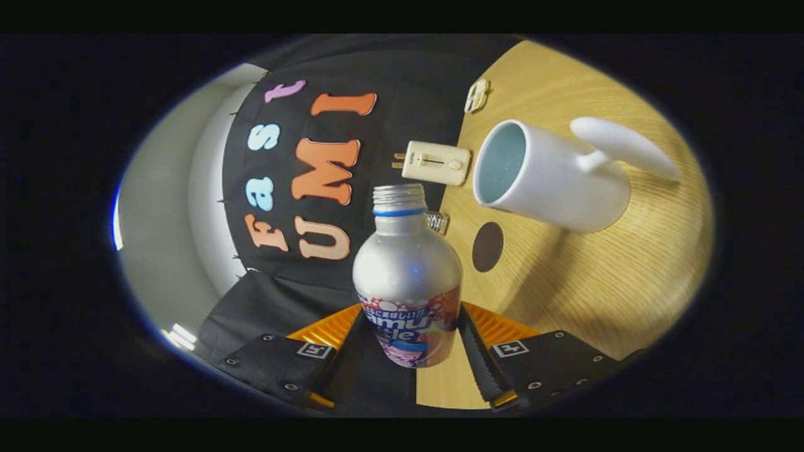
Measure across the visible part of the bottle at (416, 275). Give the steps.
True span ≈ 5.9 cm
Opposite edges: (352, 275), (461, 275)
Span in the image = 461 − 352 = 109 px
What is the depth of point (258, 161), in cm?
79.1
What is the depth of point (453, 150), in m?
0.466
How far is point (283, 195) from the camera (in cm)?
89.4
